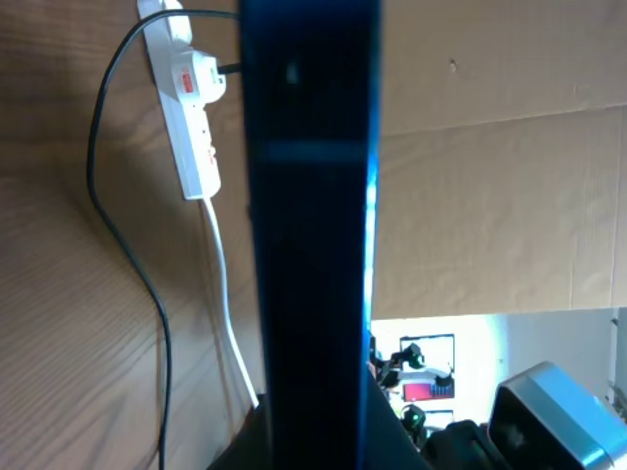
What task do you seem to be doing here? Unclear, perhaps handling a plug or power strip
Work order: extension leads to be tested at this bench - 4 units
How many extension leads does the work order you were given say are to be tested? 4 units
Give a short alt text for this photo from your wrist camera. White power strip and cables on a wood-grain surface
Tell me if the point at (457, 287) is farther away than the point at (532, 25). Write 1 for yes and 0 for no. 1
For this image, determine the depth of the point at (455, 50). 77.3 centimetres
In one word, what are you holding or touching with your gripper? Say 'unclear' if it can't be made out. Unclear
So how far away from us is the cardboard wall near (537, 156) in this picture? 79.5 centimetres
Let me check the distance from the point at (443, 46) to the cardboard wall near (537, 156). 27.5 centimetres
